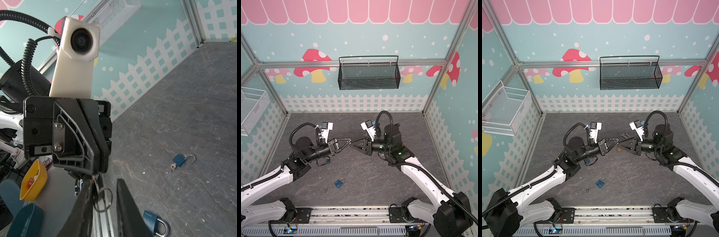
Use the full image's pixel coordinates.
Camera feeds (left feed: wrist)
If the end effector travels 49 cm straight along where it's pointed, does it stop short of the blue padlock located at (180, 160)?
Nope
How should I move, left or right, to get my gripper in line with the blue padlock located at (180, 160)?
Right
